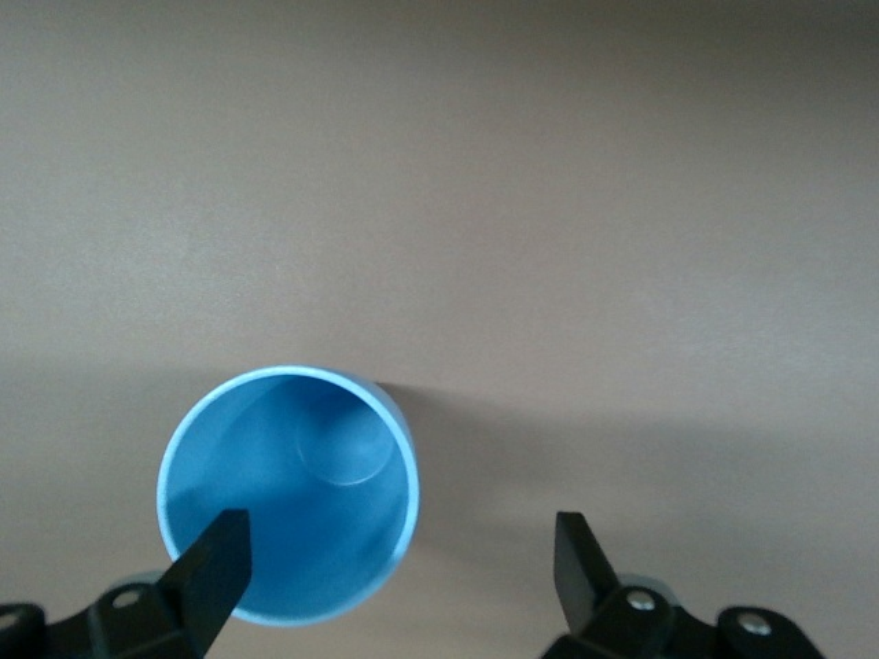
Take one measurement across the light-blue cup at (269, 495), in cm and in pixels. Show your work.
Real size ≈ 7.6 cm
Edge pixels: (157, 495), (418, 495)
Size in the image = 418 - 157 = 261 px
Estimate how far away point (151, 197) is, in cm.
26.4
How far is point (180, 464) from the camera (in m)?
0.161
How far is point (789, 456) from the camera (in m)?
0.264
